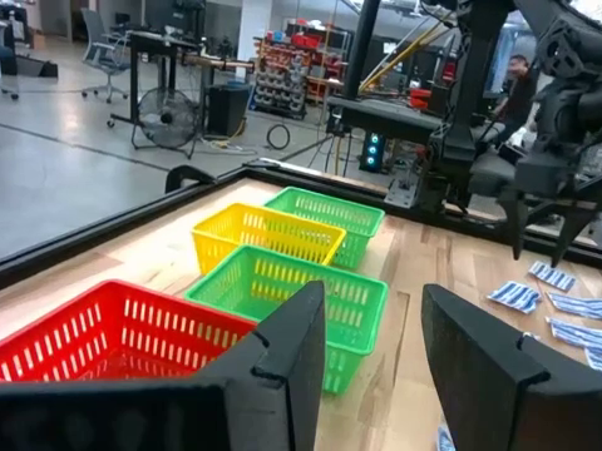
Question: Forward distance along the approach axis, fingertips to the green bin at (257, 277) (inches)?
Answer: About 11.4in, forward only.

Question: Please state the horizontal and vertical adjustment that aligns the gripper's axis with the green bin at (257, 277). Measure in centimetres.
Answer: It's 9.9cm left and 13.9cm down in the gripper's frame.

